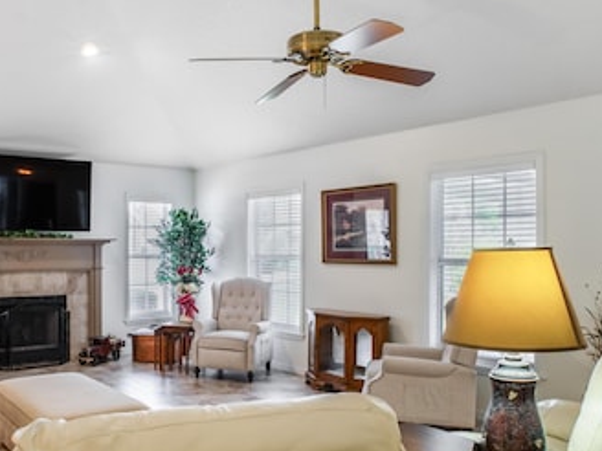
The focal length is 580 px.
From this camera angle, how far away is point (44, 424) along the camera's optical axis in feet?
3.32

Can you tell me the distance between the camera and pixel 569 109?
15.3ft

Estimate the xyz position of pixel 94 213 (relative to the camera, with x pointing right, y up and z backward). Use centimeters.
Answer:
(-264, 16, -705)

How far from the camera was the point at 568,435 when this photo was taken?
2942 millimetres

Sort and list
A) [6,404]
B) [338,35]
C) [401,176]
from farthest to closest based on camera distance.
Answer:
[401,176] → [6,404] → [338,35]

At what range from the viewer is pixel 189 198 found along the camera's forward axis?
312 inches

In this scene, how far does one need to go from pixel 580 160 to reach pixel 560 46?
857mm

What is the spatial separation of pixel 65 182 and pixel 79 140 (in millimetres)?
598

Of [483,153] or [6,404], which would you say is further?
[483,153]

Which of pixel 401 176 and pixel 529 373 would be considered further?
pixel 401 176

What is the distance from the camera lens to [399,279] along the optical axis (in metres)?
5.58

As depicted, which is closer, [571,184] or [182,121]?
[571,184]

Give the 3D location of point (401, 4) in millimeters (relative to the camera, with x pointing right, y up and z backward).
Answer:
(634, 1478, -4149)

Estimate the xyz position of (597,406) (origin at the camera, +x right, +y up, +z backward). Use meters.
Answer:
(0.99, -0.62, -2.15)

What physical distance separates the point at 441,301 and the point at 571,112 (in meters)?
1.78

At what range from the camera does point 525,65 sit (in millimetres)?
4461

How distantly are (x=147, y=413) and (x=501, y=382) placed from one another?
1234mm

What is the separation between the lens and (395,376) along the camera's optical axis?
4.46 metres

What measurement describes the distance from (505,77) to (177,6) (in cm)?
251

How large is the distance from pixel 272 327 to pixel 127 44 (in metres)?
3.47

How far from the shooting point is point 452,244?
17.4 ft

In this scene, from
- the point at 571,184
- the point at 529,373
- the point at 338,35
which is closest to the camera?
the point at 529,373

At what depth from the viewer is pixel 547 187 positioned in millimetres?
4745
